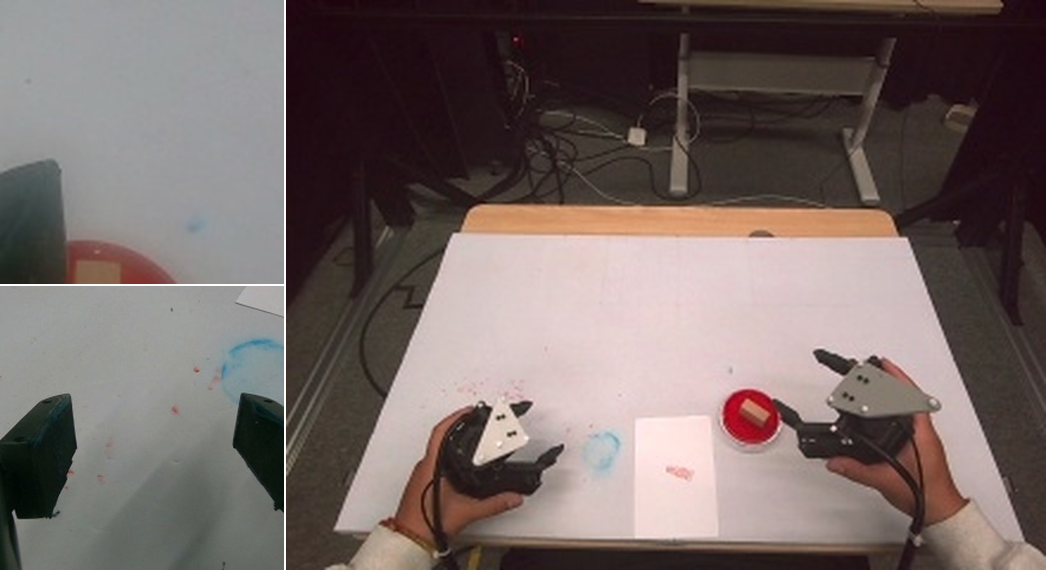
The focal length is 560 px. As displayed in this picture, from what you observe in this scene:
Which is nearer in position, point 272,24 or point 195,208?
point 195,208

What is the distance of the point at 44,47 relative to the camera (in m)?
0.328

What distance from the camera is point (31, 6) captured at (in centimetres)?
35.4

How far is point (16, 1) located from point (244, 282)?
22.2 cm

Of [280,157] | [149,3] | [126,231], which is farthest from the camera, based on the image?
[149,3]

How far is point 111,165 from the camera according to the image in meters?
0.273

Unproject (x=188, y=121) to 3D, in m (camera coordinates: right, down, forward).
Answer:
(0.026, -0.011, 0.310)

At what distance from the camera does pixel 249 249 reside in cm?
25.3

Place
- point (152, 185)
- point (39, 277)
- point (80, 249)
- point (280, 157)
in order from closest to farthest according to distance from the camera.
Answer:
1. point (39, 277)
2. point (80, 249)
3. point (152, 185)
4. point (280, 157)

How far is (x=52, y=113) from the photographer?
0.290 m

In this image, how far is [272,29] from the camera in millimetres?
407

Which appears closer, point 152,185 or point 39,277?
point 39,277

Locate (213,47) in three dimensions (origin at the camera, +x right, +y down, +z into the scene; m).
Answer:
(0.048, -0.062, 0.370)

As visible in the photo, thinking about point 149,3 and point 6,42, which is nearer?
point 6,42

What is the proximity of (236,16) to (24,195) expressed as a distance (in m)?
0.348

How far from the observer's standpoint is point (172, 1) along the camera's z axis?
401 millimetres

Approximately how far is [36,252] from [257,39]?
331 millimetres

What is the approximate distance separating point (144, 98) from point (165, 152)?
0.042 metres

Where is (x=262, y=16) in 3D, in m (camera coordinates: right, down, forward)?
(0.091, -0.094, 0.417)

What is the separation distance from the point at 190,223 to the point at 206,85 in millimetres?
109

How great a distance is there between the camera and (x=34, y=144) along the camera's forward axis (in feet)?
0.890

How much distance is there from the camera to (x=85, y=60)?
1.075 feet

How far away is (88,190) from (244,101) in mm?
125
